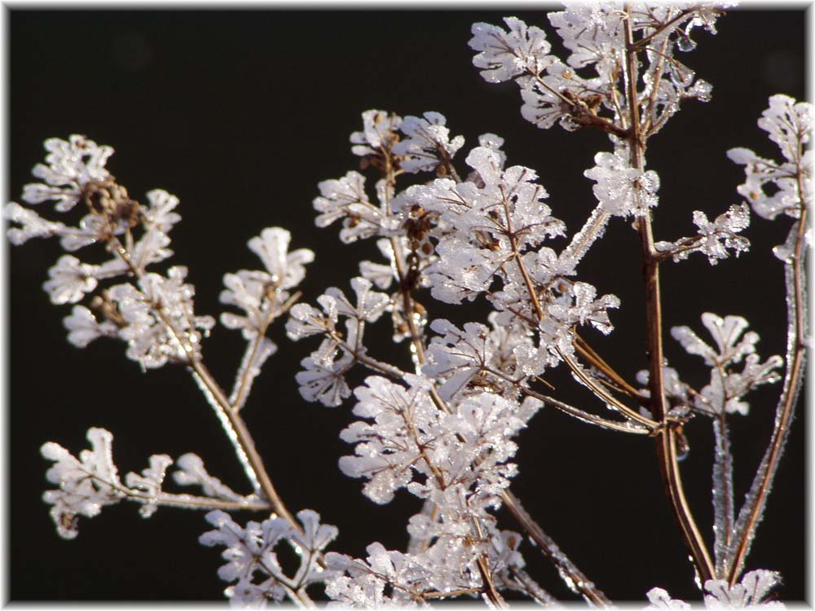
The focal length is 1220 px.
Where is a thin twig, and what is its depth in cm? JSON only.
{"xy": [789, 386], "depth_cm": 21.8}
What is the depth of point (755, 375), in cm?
24.4
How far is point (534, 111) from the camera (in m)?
0.213
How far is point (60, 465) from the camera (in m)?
0.249
